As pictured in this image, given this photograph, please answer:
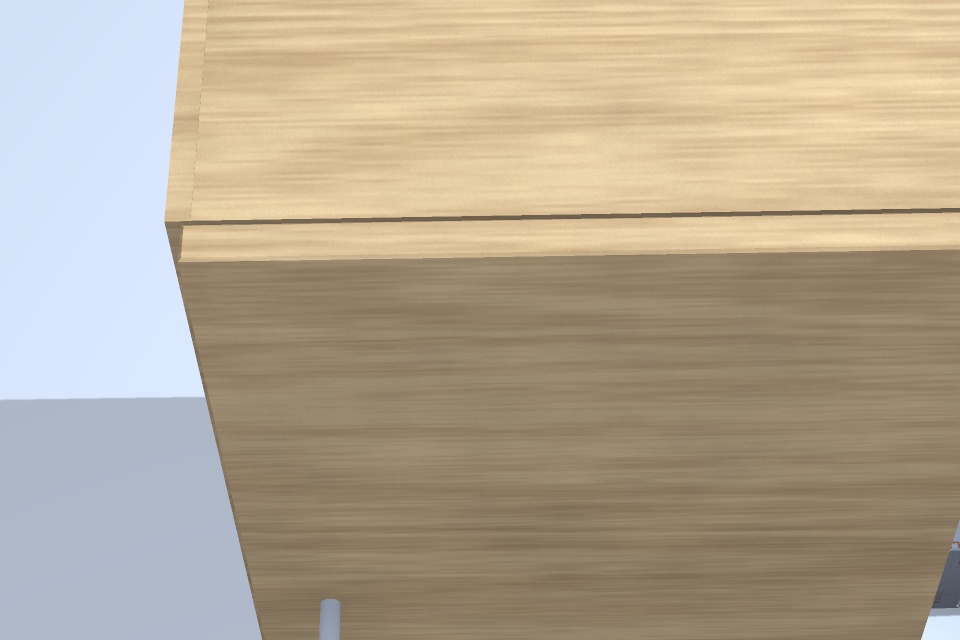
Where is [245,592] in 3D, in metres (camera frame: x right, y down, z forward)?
(-0.132, 0.153, 1.258)

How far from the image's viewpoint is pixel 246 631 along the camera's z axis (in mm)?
1244

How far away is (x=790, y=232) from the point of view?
0.69 metres

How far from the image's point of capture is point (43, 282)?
54.30 inches

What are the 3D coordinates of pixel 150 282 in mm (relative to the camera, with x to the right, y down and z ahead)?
(-202, -23, 1377)

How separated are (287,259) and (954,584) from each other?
0.64 meters

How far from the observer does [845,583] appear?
2.853ft

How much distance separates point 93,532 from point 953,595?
48.4cm

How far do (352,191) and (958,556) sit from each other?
595 millimetres

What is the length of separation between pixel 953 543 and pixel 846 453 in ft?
1.39

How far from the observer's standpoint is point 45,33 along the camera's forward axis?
149.2 centimetres

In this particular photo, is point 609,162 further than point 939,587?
No

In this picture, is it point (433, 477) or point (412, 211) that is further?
point (433, 477)

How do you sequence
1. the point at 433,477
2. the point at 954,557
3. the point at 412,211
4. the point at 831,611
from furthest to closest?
the point at 954,557 > the point at 831,611 > the point at 433,477 > the point at 412,211

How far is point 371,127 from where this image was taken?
0.71 meters

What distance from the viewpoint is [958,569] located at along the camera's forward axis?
47.39 inches

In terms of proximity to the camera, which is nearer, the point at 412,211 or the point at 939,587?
the point at 412,211

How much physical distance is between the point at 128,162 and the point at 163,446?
214mm

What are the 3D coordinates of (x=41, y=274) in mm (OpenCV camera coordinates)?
(-270, -28, 1383)

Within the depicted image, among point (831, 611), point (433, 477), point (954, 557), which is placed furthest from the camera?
point (954, 557)

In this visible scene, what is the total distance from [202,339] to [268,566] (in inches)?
6.22

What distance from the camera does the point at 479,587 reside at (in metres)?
0.87

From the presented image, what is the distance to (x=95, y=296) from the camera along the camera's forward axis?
1.37 m
